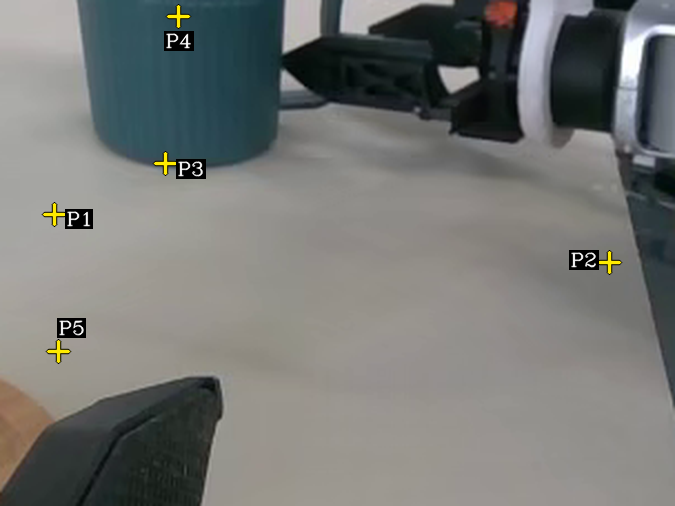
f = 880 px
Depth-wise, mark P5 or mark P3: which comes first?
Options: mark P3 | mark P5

mark P5

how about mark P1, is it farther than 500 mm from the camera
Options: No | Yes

No

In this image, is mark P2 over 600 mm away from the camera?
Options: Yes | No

No

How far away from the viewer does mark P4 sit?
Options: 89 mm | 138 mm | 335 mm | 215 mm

335 mm

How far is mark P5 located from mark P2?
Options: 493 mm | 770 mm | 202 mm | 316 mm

202 mm

